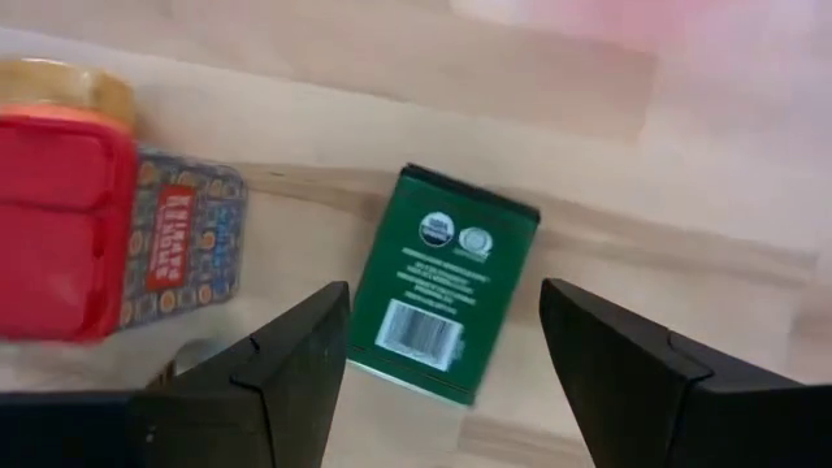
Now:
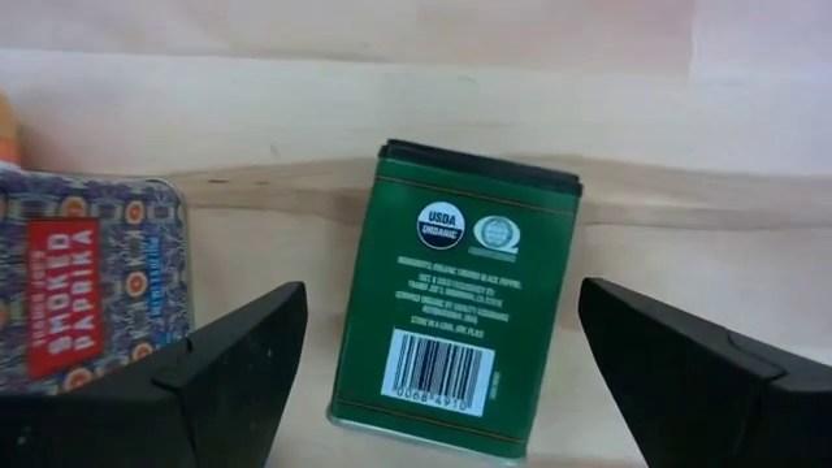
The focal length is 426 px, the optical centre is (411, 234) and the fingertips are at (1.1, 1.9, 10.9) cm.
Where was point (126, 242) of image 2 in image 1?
[208, 209]
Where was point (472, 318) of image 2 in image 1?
[449, 299]
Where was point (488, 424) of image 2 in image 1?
[449, 377]
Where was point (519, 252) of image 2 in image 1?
[489, 256]
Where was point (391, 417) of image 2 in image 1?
[381, 362]
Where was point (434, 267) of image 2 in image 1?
[427, 258]
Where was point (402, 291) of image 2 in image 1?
[401, 272]
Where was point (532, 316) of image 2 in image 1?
[492, 304]
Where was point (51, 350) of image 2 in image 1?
[157, 274]
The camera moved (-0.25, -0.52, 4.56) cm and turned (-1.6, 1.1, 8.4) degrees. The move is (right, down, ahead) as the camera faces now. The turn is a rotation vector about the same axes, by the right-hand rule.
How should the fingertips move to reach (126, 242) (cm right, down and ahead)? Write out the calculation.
Same point in image 1: (208, 209)
Lens distortion: small
Without the rotation = (208, 209) rotated by (1.6, -1.1, -8.4) degrees = (195, 228)
Parallax in x = 195 − 126 = 69 px
Pixels from centre = 195 − 411 = -216 px
Depth = (focal length × move right − pixels from centre × move ahead) ÷ parallax = (426 × (-0.25) − (-216) × 4.56) ÷ 69 = (-106.5 − (-984.96)) ÷ 69 = 878.46 ÷ 69 = 12.7 cm
Right of the camera = (x − centre x) × depth ÷ focal length = (126 − 411) × 12.7 ÷ 426 = -8.5 cm
Down from the camera = (y − centre y) × depth ÷ focal length = (242 − 234) × 12.7 ÷ 426 = 0.2 cm
Offset = (right, down, depth) − fingertips = (-8.5, 0.2, 12.7) − (1.1, 1.9, 10.9) = (-9.6, -1.7, 1.8) cm
Would closing now pinch that exact spot? no
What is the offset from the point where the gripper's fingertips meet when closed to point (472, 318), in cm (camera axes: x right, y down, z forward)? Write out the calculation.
Same point in image 1: (449, 299)
Lens distortion: small
Without the rotation = (449, 299) rotated by (1.6, -1.1, -8.4) degrees = (449, 281)
Parallax in y = 281 − 318 = -37 px
Pixels from centre = 281 − 234 = 47 px
Depth = (focal length × move down − pixels from centre × move ahead) ÷ parallax = (426 × (-0.52) − 47 × 4.56) ÷ (-37) = (-221.52 − 214.32) ÷ (-37) = -435.84 ÷ (-37) = 11.8 cm
Right of the camera = (x − centre x) × depth ÷ focal length = (472 − 411) × 11.8 ÷ 426 = 1.7 cm
Down from the camera = (y − centre y) × depth ÷ focal length = (318 − 234) × 11.8 ÷ 426 = 2.3 cm
Offset = (right, down, depth) − fingertips = (1.7, 2.3, 11.8) − (1.1, 1.9, 10.9) = (0.6, 0.4, 0.9) cm
Would closing now pinch that exact spot? maybe
